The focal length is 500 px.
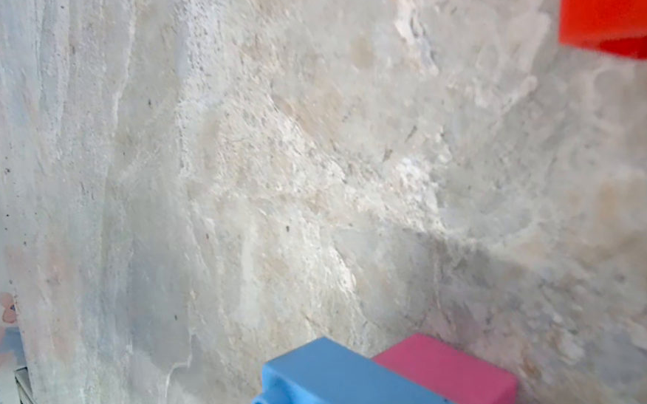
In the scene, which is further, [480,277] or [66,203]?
[66,203]

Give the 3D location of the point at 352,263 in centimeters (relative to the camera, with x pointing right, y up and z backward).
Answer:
(1.0, -1.7, -14.9)

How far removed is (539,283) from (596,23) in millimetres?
58

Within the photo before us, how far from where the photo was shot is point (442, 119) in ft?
0.383

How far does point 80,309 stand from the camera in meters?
0.389

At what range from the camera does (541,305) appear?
10.0cm

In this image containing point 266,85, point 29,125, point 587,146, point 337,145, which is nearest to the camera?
point 587,146

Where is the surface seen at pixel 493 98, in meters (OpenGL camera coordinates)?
(0.037, 0.021, -0.105)

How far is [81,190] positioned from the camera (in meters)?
0.340

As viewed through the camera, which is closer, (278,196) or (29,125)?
(278,196)

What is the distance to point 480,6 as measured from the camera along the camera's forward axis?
0.105m

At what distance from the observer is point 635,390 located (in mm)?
85

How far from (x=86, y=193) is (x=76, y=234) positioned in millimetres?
45

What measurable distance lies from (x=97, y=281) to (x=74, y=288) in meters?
0.056

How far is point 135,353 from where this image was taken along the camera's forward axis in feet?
1.033

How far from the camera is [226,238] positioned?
20.8 cm

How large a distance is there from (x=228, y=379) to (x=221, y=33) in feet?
0.429

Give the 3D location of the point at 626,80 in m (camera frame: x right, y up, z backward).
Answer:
(0.054, 0.021, -0.082)

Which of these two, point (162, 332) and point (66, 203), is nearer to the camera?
point (162, 332)

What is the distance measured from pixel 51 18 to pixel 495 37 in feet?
0.960

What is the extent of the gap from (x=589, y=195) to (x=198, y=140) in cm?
15.9

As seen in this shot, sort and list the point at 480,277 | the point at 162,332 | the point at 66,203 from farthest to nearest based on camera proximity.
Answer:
the point at 66,203 > the point at 162,332 > the point at 480,277

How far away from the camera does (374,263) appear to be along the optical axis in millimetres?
142
